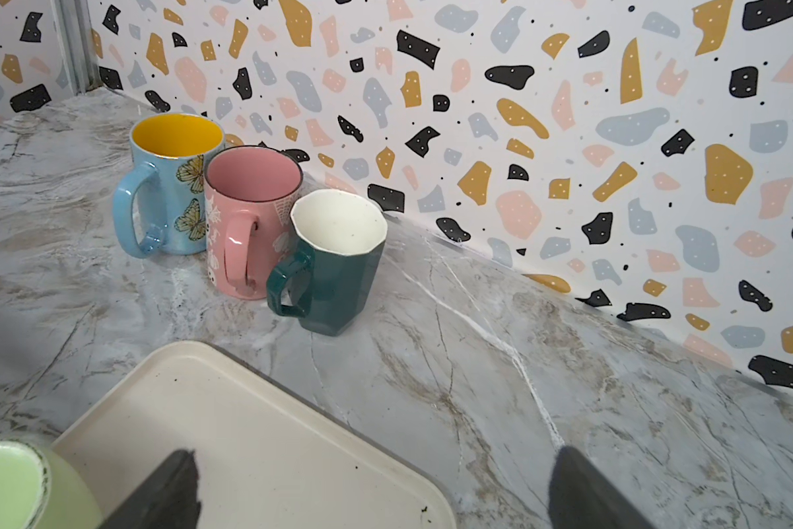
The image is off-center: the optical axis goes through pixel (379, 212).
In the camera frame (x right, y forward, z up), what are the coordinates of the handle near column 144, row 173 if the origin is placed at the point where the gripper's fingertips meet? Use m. -0.202, 0.298, 0.086
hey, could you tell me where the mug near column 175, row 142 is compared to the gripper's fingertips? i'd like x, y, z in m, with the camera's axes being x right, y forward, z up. -0.206, 0.367, 0.122
